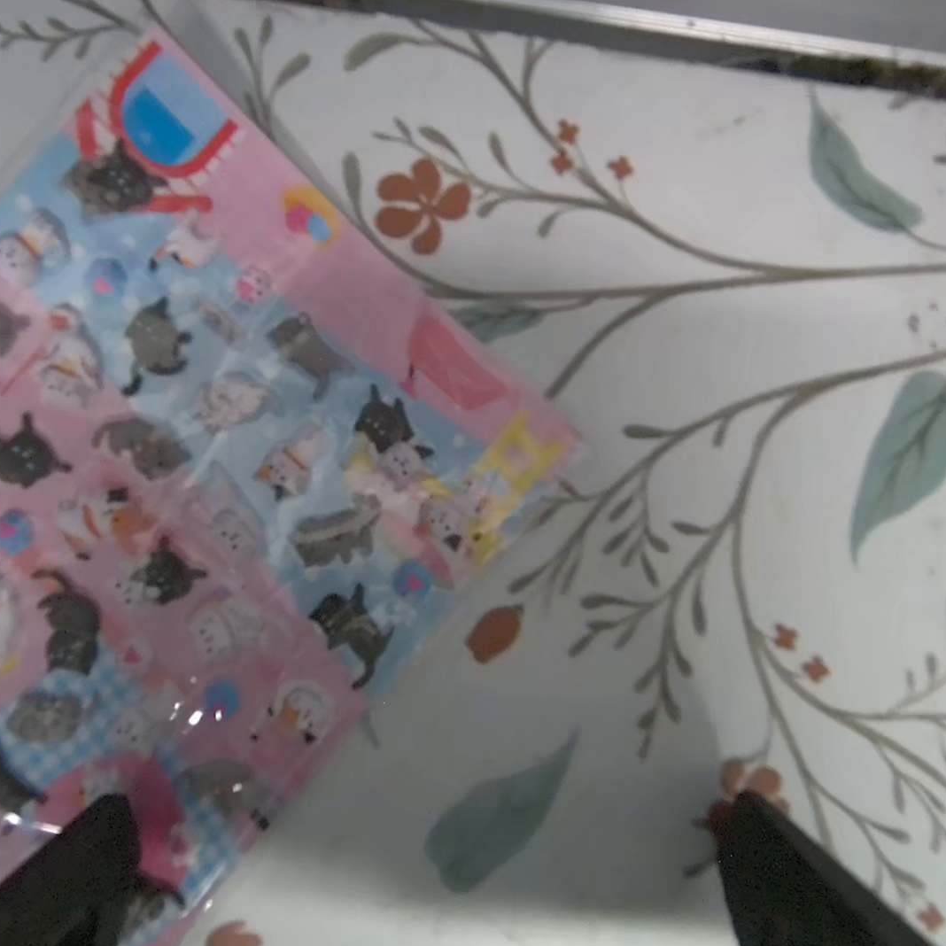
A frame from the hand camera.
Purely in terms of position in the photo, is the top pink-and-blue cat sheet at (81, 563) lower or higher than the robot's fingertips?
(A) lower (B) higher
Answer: (B)
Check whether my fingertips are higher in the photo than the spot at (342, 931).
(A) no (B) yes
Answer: (B)
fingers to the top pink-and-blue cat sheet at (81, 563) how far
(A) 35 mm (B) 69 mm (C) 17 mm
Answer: (B)
